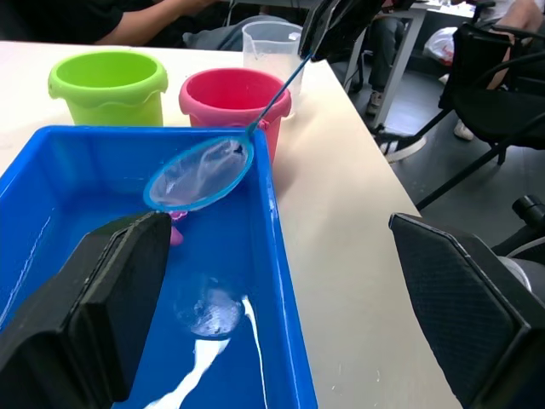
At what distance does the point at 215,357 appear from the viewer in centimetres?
20.5

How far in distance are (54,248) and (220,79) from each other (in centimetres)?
23.0

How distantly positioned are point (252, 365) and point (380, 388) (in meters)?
0.09

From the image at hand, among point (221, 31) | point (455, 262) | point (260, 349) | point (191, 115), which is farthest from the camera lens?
point (221, 31)

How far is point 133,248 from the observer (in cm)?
6.7

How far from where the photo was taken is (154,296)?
8.3 centimetres

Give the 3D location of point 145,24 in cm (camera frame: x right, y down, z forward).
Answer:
(-35.3, -49.7, 91.9)

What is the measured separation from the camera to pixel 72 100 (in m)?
0.30

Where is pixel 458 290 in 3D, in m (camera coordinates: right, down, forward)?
(0.038, 0.018, 0.068)

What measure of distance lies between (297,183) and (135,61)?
0.741ft

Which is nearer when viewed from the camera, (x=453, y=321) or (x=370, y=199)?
(x=453, y=321)

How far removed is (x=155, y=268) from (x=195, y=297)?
15.9 cm

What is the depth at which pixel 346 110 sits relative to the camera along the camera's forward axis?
0.52 m

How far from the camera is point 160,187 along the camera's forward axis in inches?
9.74

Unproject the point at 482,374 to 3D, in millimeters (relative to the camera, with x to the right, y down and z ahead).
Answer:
(40, 32, 62)

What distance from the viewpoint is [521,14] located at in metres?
1.26

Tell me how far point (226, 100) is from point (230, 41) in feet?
1.77

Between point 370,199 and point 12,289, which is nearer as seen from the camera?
point 12,289

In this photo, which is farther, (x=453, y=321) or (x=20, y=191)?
(x=20, y=191)

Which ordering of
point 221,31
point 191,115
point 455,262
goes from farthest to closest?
point 221,31
point 191,115
point 455,262

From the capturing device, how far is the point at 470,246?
7.0 centimetres

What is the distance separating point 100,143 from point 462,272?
0.28 metres

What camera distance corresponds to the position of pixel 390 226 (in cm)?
10.2
